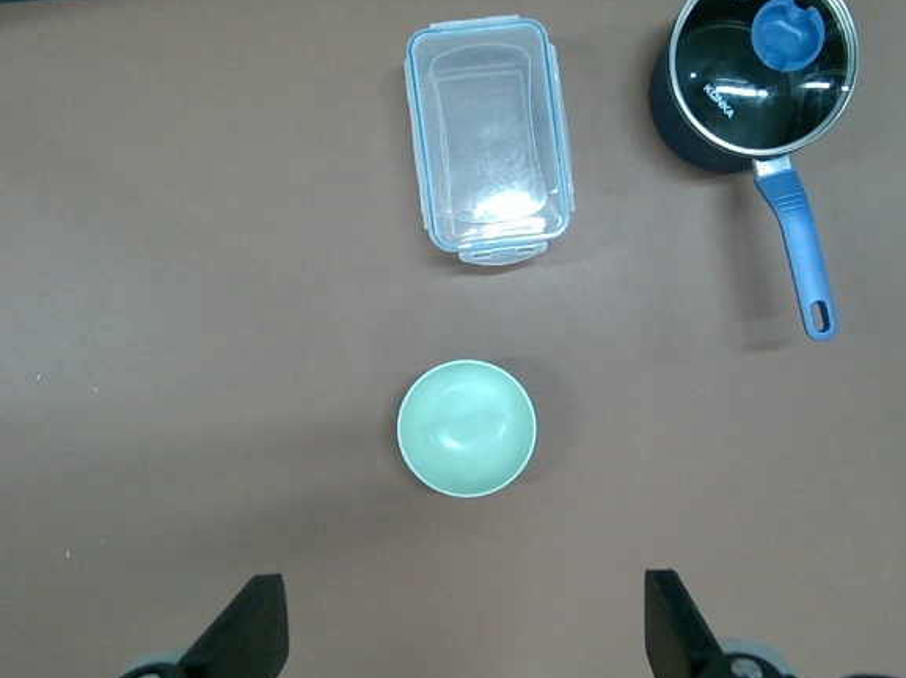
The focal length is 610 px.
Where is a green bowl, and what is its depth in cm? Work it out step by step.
Pixel: (465, 418)
Opposite edges: (398, 428), (536, 428)
Size in pixels = 536 - 398 = 138 px
True size ≈ 13.9 cm
Depth = focal length * true size / size in pixels = 610 * 13.9 / 138 = 61.4 cm
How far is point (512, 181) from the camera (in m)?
0.58
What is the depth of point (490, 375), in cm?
62.1
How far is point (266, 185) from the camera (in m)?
0.61
